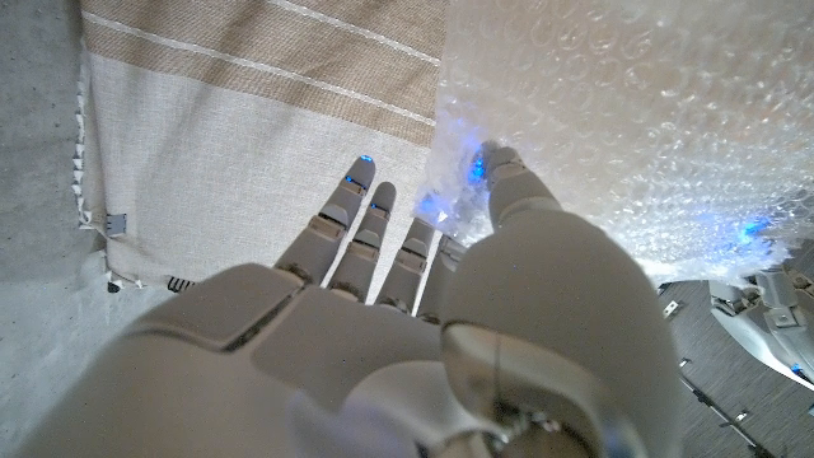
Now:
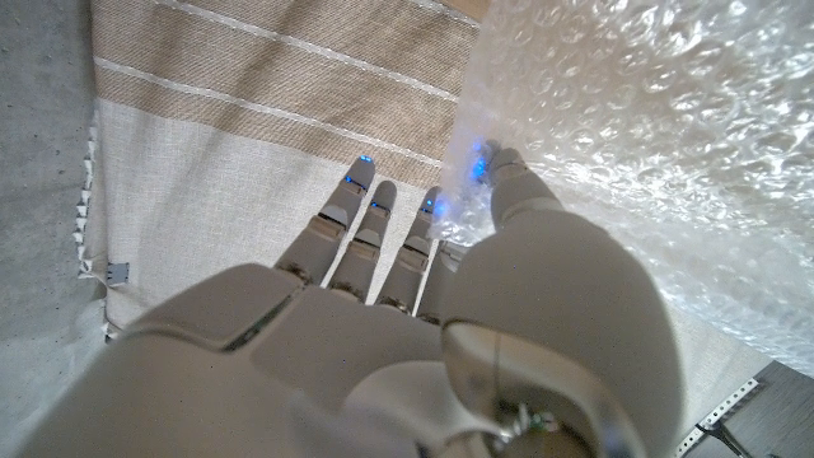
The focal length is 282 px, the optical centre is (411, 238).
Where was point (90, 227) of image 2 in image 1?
[86, 179]
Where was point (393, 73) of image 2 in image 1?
[363, 30]
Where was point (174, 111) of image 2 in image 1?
[163, 65]
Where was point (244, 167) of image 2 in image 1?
[232, 118]
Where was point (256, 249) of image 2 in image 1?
[247, 196]
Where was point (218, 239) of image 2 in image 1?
[211, 188]
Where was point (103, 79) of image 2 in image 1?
[92, 33]
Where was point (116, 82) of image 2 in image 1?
[104, 36]
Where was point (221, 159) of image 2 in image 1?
[211, 111]
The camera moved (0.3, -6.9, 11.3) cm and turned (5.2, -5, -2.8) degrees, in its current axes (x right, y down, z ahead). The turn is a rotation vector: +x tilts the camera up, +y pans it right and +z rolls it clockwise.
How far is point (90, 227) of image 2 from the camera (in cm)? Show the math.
Same point in image 1: (86, 179)
Lens distortion: small
Corrected for the turn = (86, 179) rotated by (-5.2, 5, 2.8) degrees = (145, 196)
Parallax in x = 145 - 90 = 55 px
Pixels from centre = 145 - 411 = -266 px
Depth = (focal length * move right - pixels from centre * move ahead) / parallax = (282 * 0.3 - (-266) * 11.3) / 55 = (84.6 - (-3005.8)) / 55 = 3090.4 / 55 = 56.2 cm
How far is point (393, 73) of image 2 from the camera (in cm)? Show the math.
Same point in image 1: (363, 30)
Lens distortion: small, but non-square pixels can throw off triangulation
Estimated depth: about 48.4 cm
